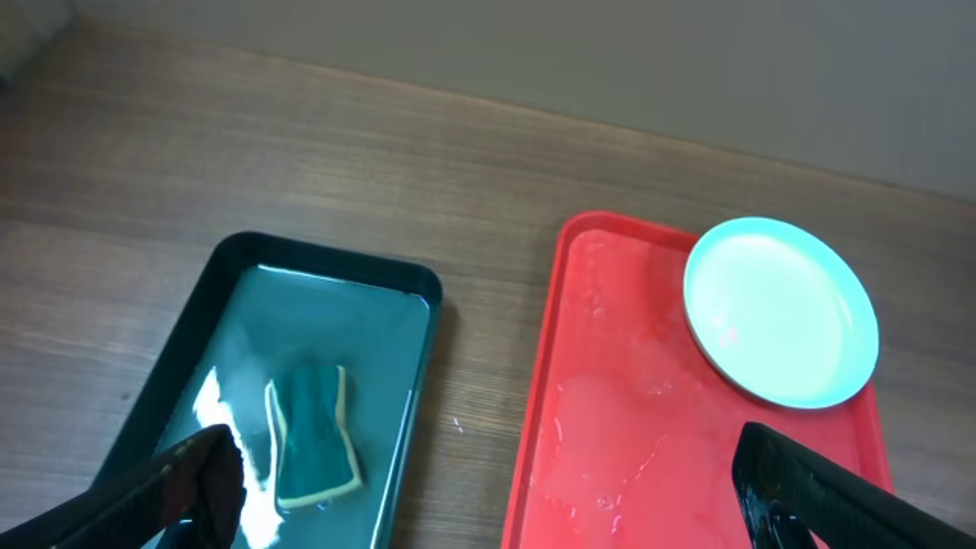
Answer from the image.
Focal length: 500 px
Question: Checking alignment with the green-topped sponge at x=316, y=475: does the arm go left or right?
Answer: left

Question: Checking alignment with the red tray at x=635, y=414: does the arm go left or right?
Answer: right

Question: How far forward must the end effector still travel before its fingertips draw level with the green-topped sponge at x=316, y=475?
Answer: around 0.165 m

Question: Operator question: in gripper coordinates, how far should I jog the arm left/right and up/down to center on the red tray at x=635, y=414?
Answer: 0.120 m to the right / 0.209 m down

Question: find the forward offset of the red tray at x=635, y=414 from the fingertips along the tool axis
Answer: around 0.244 m

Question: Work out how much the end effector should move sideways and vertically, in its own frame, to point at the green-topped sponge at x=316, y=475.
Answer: 0.114 m to the left / 0.191 m down

